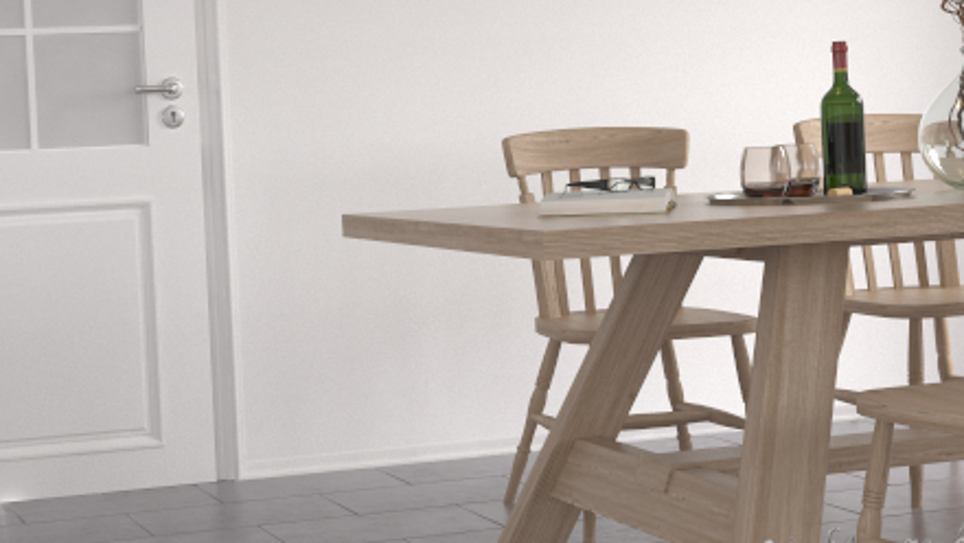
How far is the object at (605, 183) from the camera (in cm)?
366.6
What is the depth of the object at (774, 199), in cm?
376.6
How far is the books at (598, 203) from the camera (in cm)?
366.8
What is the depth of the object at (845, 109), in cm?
377.1
